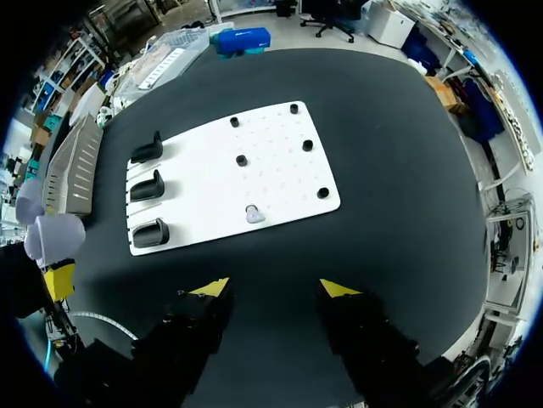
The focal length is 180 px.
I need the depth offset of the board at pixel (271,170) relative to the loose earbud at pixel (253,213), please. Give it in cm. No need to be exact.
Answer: 4
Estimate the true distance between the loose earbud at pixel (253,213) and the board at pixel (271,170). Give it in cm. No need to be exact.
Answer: 7
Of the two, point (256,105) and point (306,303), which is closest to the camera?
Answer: point (306,303)
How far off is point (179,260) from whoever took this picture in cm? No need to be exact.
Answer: 20
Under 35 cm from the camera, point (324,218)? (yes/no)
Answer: Yes.
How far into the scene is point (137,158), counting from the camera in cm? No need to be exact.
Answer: 19
